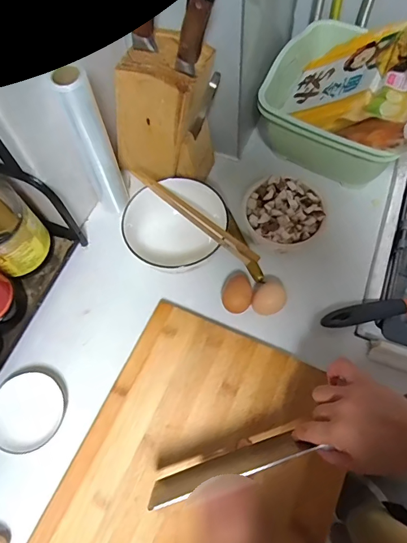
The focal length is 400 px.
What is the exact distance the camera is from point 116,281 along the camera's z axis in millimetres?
626

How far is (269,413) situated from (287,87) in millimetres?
522

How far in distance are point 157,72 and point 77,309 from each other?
1.136ft

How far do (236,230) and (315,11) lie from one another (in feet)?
1.293

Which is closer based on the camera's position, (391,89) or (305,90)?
(391,89)

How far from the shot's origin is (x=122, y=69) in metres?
0.511

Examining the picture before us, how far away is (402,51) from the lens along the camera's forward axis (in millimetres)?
536

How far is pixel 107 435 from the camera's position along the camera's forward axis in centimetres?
51.8

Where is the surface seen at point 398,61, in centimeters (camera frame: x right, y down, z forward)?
(26.1, -28.0, 53.9)

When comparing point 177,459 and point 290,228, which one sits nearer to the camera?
point 177,459

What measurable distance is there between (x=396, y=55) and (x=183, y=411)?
0.550 meters

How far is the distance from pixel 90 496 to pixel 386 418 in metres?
0.354

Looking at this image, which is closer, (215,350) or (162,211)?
(215,350)

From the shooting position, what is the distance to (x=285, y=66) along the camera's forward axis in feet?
2.129

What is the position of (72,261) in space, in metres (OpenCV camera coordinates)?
(-0.205, -0.016, 0.634)

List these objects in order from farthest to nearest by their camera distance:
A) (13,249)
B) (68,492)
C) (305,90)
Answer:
(305,90), (13,249), (68,492)

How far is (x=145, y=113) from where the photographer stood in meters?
0.558

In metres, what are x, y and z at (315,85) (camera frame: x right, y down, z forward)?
(0.180, -0.301, 0.652)

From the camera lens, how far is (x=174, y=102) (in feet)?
1.697

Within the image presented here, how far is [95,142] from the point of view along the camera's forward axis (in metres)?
0.543

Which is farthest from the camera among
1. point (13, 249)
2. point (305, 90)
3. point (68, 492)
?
point (305, 90)

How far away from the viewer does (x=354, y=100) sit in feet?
1.828

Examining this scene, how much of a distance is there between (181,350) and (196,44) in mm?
379
